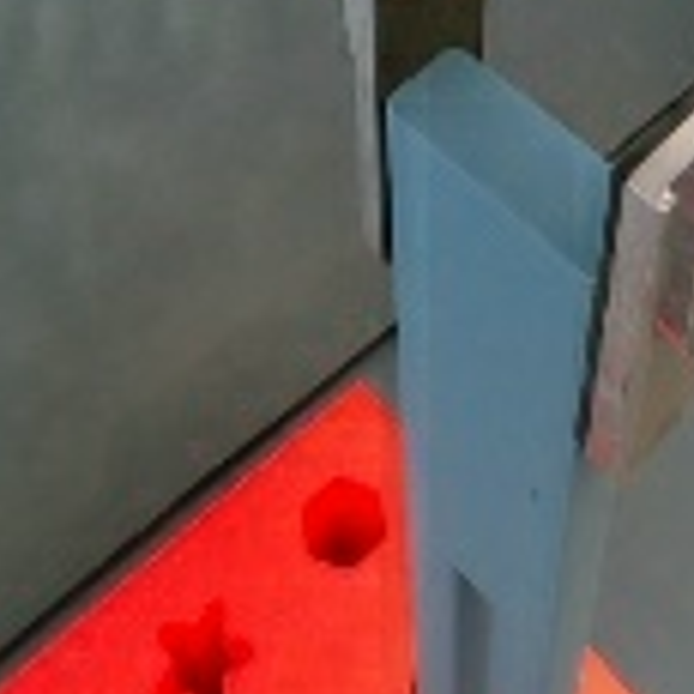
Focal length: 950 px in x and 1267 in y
> Could you figure out which of the surface at (443, 69) and the surface at (184, 147) is farther away?
The surface at (184, 147)
> farther from camera: the surface at (135, 594) or the surface at (141, 437)?
The surface at (141, 437)
> which is nearer, the surface at (455, 437) or the surface at (437, 582)
The surface at (455, 437)
> Compute the depth of the surface at (642, 419) in camera coordinates.
About 12.8 cm
> What's the distance between the surface at (443, 69) and the surface at (437, 582)?
About 8.6 cm
